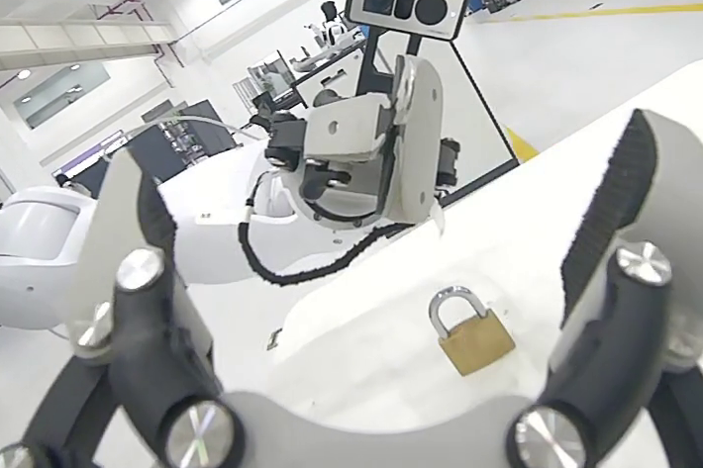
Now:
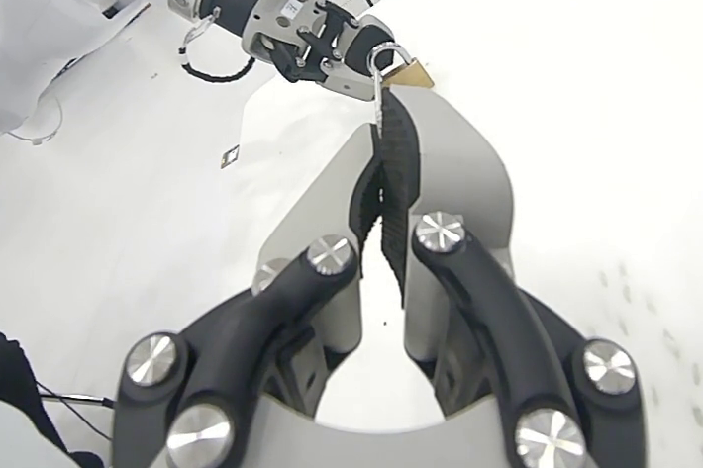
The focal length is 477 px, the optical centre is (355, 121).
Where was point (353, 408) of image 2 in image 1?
out of view
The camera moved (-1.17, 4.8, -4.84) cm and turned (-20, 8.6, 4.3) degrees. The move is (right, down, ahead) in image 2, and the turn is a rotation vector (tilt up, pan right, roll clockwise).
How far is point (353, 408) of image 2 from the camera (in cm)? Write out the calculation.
Same point in image 1: out of view, so can't triangulate
Estimated depth: about 24.7 cm
